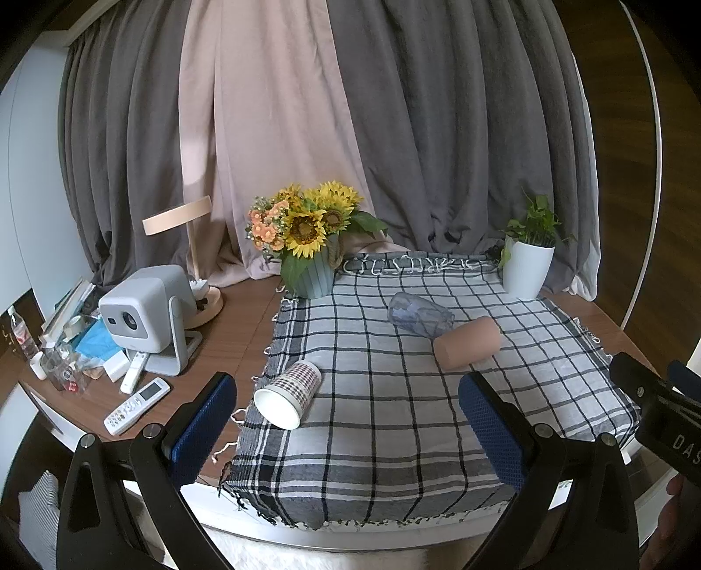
How wide must the gripper open to fit around the patterned paper cup in millimetres? Answer in a sentence.

The patterned paper cup has a width of 63 mm.

I want to know how far the patterned paper cup is from the camera. (Unit: millimetres) Answer in a sentence.

The patterned paper cup appears at a camera distance of 332 mm.

Hey, which is nearer the camera, the white projector or the sunflower vase? Answer in a sentence.

Measured from the camera, the closer of the white projector and the sunflower vase is the white projector.

